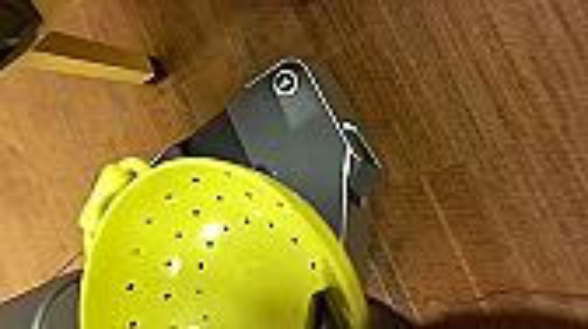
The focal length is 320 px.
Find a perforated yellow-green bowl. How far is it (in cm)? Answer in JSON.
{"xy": [215, 253], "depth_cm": 16.3}
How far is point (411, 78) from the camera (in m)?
0.851
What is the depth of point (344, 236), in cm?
65.3
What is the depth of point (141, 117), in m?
1.256
